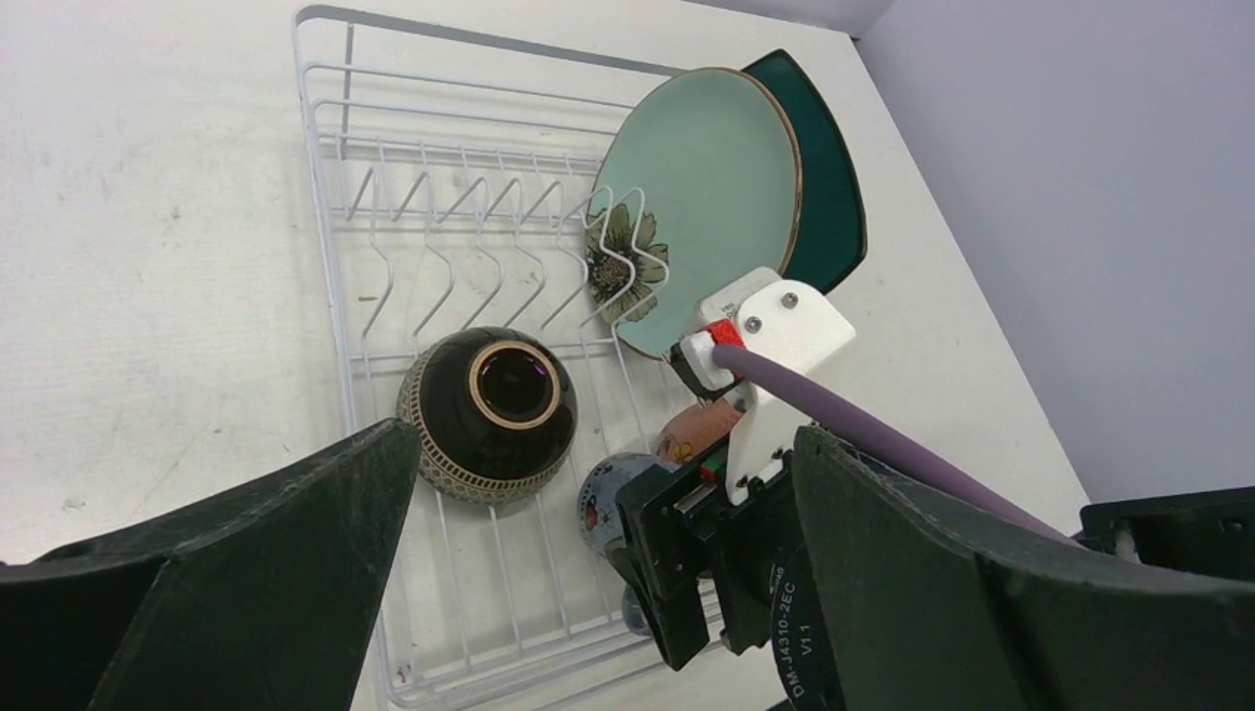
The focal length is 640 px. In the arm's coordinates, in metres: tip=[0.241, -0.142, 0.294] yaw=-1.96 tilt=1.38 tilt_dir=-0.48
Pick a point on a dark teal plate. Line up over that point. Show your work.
Dark teal plate: at (829, 248)
Going straight down, the gripper lands at: (401, 588)
Gap right in the image ~ 0.198 m
Gap up in the image ~ 0.196 m
Image right, in the arm's axes = (cos(yaw), sin(yaw)) = (cos(-1.96), sin(-1.96)) = (-0.379, -0.925)
Image up, in the arm's axes = (-sin(yaw), cos(yaw)) = (0.925, -0.379)
Move = gap right * image right + gap up * image up = 0.198 * (-0.379, -0.925) + 0.196 * (0.925, -0.379) = (0.106, -0.257) m
New position = tip + move = (0.241, -0.142) + (0.106, -0.257) = (0.347, -0.399) m
Distance to move = sqrt(0.106**2 + (-0.257)**2) = 0.278 m
Lined up already (within 0.02 m)? 0.278 >= 0.02, so no
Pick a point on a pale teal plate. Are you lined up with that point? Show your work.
Pale teal plate: at (703, 148)
Going straight down, the gripper lands at: (401, 588)
Gap right in the image ~ 0.129 m
Gap up in the image ~ 0.276 m
Image right, in the arm's axes = (cos(yaw), sin(yaw)) = (cos(-1.96), sin(-1.96)) = (-0.379, -0.925)
Image up, in the arm's axes = (-sin(yaw), cos(yaw)) = (0.925, -0.379)
Move = gap right * image right + gap up * image up = 0.129 * (-0.379, -0.925) + 0.276 * (0.925, -0.379) = (0.206, -0.224) m
New position = tip + move = (0.241, -0.142) + (0.206, -0.224) = (0.447, -0.366) m
Distance to move = sqrt(0.206**2 + (-0.224)**2) = 0.304 m
Lined up (within 0.02 m)? 0.304 >= 0.02, so no
